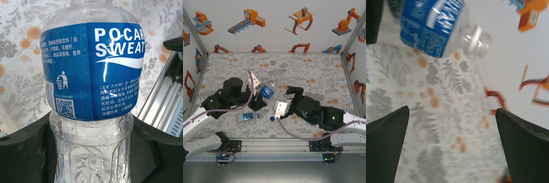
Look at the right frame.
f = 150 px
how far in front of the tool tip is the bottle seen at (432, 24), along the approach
about 0.044 m
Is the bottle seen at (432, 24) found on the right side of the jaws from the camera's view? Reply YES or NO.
NO
